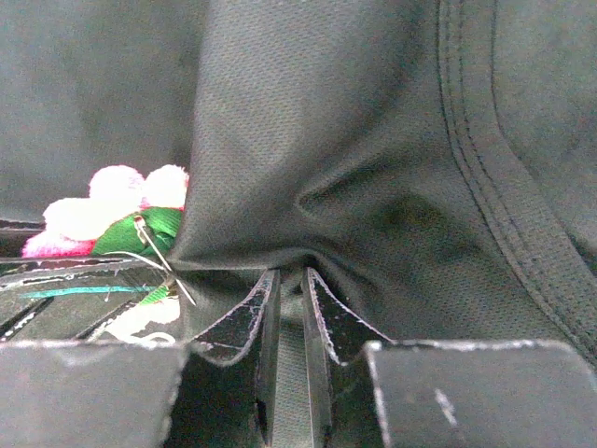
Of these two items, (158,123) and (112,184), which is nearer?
(112,184)

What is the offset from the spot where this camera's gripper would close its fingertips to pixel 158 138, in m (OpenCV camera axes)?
(-0.057, -0.057, 0.006)

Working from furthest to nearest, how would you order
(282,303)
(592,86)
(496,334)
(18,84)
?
(18,84) → (282,303) → (496,334) → (592,86)

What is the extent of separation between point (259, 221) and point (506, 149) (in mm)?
82

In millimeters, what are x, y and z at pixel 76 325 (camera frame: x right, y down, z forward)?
(-73, 33, 119)

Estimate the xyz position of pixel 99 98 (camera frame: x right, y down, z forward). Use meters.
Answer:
(-0.088, -0.056, 0.160)

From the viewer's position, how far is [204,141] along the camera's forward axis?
0.120 meters

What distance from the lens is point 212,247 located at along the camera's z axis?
131 millimetres

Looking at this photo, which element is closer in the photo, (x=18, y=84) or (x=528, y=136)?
(x=528, y=136)

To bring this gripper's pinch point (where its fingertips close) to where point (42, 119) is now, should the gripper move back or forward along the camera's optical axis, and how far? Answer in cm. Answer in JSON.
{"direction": "forward", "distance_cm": 2.6}

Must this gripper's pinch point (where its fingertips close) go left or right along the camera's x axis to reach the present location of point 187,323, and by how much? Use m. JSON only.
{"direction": "left", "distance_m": 0.042}

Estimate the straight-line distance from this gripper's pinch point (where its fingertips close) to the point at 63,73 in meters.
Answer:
0.137

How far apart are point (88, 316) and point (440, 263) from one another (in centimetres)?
12.1

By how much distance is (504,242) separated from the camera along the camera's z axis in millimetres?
114

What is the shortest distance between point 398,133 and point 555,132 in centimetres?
4.4

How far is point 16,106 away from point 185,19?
10.9 cm

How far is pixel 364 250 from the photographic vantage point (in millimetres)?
134

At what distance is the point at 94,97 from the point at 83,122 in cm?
1.4

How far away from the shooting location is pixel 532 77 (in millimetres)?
101

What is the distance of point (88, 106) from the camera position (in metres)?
0.163

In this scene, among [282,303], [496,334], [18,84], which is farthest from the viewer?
[18,84]

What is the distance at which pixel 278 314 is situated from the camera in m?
0.136

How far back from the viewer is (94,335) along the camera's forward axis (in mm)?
125

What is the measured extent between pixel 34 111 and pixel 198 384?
0.631 ft

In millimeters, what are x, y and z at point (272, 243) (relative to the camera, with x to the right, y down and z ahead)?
(-9, 7, 136)

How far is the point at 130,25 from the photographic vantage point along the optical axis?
144 mm
